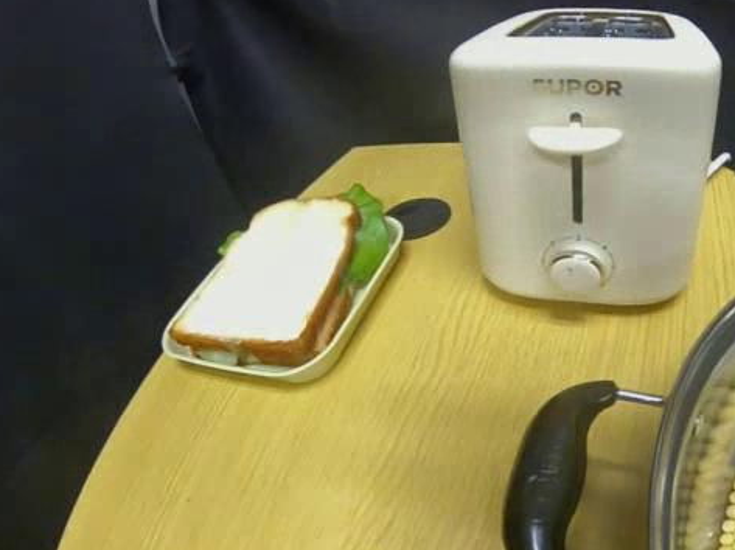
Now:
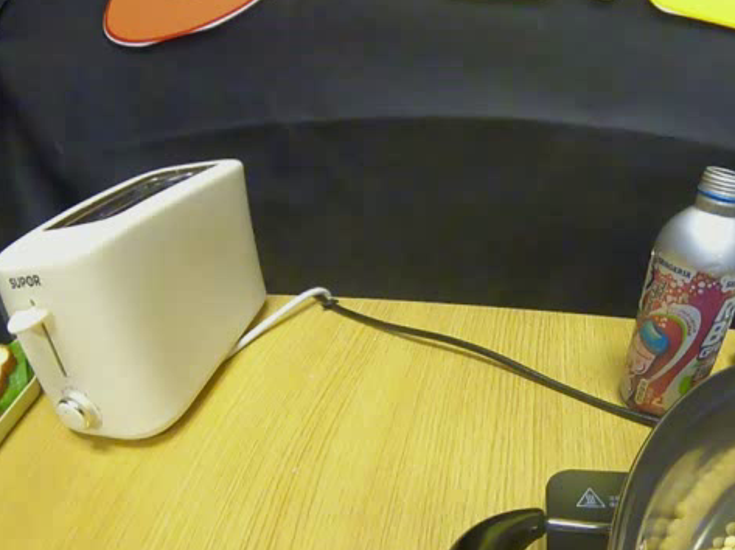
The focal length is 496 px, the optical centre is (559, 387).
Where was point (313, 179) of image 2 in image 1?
hidden
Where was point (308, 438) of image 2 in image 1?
out of view
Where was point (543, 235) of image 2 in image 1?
out of view
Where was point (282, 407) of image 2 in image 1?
out of view
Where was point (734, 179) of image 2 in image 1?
out of view
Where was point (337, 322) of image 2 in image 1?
out of view
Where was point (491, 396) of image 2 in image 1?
out of view
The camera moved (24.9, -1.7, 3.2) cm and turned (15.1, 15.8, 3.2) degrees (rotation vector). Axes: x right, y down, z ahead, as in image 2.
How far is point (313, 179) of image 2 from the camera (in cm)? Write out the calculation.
Match in image 1: hidden, so can't triangulate
Depth: about 42.9 cm
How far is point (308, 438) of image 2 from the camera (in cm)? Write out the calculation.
Match in image 1: out of view, so can't triangulate
Depth: about 28.3 cm
